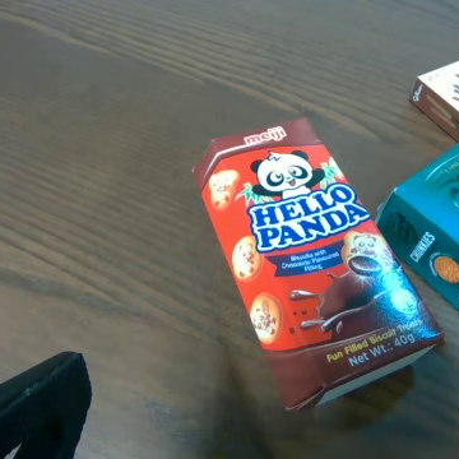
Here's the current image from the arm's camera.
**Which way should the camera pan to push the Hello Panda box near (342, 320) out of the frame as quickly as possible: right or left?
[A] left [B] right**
[A] left

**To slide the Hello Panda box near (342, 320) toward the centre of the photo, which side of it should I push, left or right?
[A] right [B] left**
[A] right

